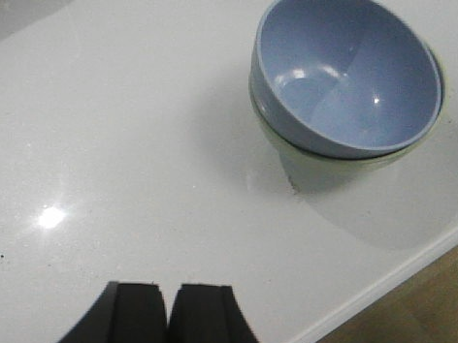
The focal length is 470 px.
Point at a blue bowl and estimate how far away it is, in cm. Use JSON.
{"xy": [345, 81], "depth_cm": 38.1}
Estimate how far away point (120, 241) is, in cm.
36.9
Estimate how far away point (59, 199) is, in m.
0.39
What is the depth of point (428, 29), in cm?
41.4
